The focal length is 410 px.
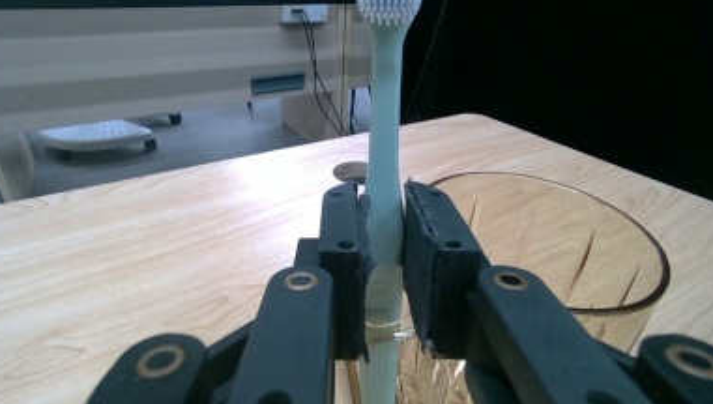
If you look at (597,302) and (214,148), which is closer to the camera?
(597,302)

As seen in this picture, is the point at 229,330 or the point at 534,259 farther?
the point at 229,330

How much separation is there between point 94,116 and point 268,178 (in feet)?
3.922

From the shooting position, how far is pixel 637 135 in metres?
1.093

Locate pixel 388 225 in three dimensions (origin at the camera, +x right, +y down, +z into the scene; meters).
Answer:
(0.008, 0.006, 0.102)

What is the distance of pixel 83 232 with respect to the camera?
0.927 feet

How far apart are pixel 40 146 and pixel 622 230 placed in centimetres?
234.8

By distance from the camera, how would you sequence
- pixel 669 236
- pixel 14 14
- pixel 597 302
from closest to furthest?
pixel 597 302, pixel 669 236, pixel 14 14

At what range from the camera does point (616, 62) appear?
43.16 inches

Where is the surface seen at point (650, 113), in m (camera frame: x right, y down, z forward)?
(0.748, -0.227, 1.052)

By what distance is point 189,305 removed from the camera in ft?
0.756

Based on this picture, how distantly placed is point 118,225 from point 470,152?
34.1 cm

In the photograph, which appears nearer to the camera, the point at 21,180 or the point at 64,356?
the point at 64,356

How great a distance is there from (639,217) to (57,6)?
1105 millimetres

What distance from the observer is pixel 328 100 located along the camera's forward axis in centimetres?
169.3

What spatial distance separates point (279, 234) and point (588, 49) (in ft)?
3.942

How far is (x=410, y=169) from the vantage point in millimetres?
398

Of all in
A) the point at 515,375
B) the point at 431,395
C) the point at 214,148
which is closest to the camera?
the point at 515,375

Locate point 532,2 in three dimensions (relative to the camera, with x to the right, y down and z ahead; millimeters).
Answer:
(548, -623, 1271)

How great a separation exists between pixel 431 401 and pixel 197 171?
315mm

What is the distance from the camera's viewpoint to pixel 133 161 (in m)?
1.769

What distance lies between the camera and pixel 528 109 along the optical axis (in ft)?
4.481

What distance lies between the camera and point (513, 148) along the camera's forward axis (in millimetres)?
456
